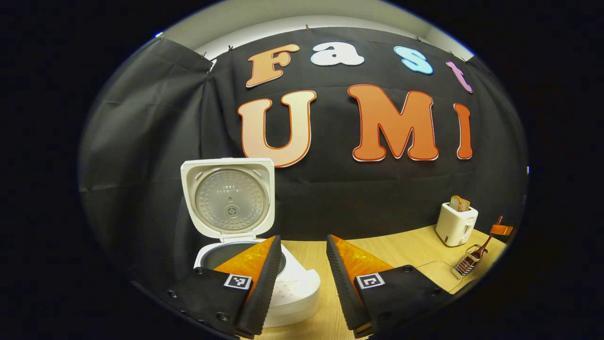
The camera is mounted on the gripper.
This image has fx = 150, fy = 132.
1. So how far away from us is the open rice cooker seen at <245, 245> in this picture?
Measured from the camera, the open rice cooker seen at <245, 245> is 14.1 inches away.
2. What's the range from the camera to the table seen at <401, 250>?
Seen from the camera, the table seen at <401, 250> lies at a depth of 16.0 inches.
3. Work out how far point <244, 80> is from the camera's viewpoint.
The camera is separated from point <244, 80> by 23.0 inches.
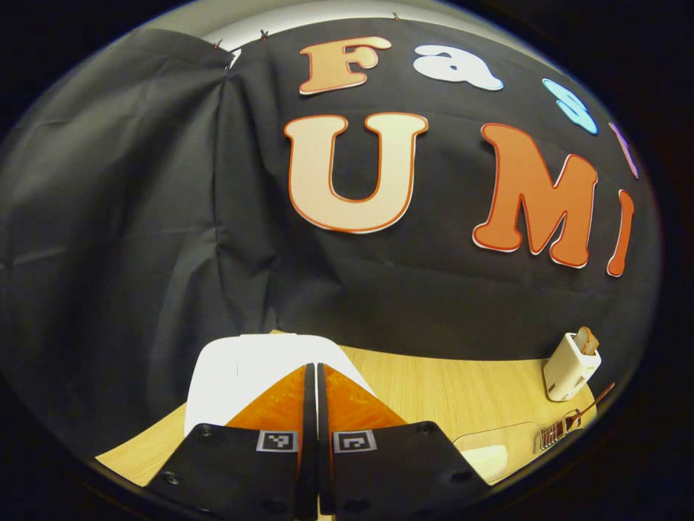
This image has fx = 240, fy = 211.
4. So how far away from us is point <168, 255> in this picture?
Measured from the camera, point <168, 255> is 19.4 inches away.
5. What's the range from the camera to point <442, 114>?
Seen from the camera, point <442, 114> lies at a depth of 14.3 inches.
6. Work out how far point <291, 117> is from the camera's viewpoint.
The camera is separated from point <291, 117> by 19.2 inches.
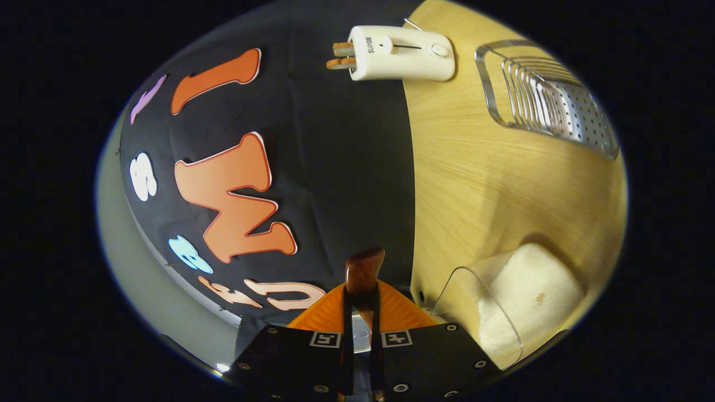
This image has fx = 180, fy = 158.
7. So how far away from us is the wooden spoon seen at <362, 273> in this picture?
Measured from the camera, the wooden spoon seen at <362, 273> is 4.0 inches away.
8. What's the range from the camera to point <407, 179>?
Seen from the camera, point <407, 179> lies at a depth of 19.0 inches.
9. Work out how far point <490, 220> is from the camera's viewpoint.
The camera is separated from point <490, 220> by 9.4 inches.
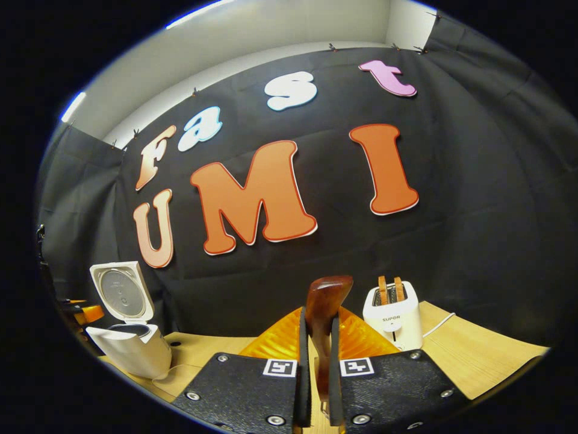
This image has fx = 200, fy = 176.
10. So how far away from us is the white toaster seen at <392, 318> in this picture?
Measured from the camera, the white toaster seen at <392, 318> is 11.1 inches away.
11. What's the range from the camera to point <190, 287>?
Seen from the camera, point <190, 287> lies at a depth of 23.3 inches.
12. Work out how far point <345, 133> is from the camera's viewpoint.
The camera is separated from point <345, 133> by 20.2 inches.
